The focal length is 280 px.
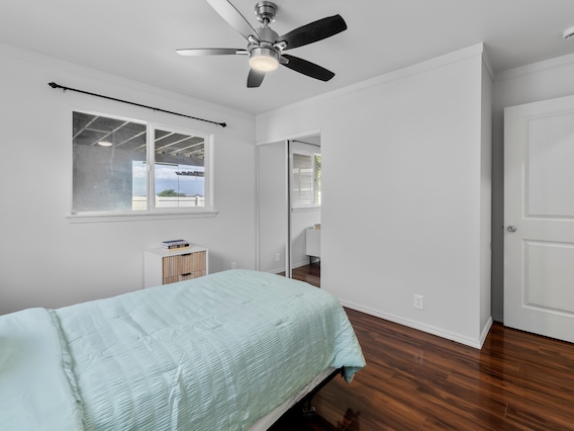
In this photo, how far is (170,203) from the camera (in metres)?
3.47

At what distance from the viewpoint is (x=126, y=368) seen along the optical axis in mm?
988

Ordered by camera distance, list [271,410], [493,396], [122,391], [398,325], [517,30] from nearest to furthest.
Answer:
[122,391]
[271,410]
[493,396]
[517,30]
[398,325]

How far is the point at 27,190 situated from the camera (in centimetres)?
242

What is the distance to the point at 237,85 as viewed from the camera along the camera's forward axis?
3152 mm

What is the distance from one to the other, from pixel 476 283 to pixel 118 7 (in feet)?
11.1

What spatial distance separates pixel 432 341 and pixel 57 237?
3.50 m

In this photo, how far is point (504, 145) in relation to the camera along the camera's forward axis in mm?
2769

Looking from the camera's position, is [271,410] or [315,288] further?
[315,288]

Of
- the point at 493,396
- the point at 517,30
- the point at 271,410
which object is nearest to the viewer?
the point at 271,410

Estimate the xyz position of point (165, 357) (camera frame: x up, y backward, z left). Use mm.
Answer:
(-535, -1063, 460)

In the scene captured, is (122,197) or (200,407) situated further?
(122,197)

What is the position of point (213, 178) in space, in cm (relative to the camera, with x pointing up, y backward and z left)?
(50, -381, 99)

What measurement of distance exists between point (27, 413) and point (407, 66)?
131 inches

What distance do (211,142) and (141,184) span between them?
42.5 inches

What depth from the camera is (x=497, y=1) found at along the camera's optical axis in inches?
73.4

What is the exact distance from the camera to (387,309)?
9.71 ft

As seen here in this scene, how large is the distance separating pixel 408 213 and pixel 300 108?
1.91 metres

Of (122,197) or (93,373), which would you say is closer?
(93,373)

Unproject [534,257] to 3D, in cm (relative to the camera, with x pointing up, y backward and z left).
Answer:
(-38, -266, -225)

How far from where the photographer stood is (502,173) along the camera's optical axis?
9.55ft

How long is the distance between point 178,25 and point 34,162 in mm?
1740

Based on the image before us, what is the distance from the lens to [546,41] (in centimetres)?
232
